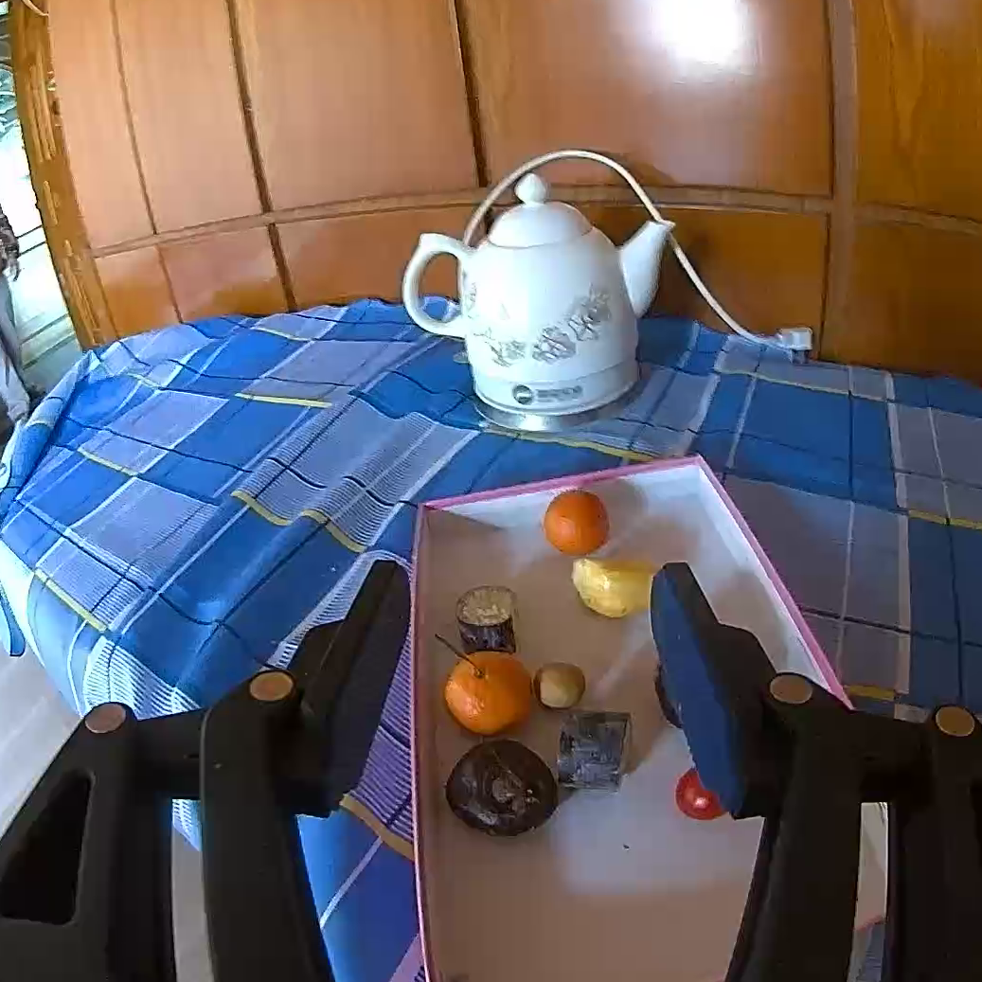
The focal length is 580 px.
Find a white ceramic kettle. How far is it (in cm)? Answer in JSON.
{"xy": [550, 296], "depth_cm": 43.2}
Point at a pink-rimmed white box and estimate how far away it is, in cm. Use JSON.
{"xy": [624, 895], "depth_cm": 17.2}
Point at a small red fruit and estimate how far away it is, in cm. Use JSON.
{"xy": [687, 796], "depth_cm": 19.2}
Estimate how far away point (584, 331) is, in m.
0.442
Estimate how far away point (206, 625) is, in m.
0.303
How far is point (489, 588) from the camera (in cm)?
30.4
